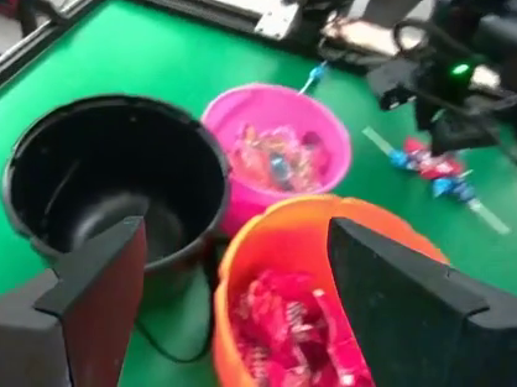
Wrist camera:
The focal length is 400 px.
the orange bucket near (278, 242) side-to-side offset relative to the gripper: Right 5.1 cm.
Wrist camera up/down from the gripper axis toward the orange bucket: Down.
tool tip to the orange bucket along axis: 20.2 cm.
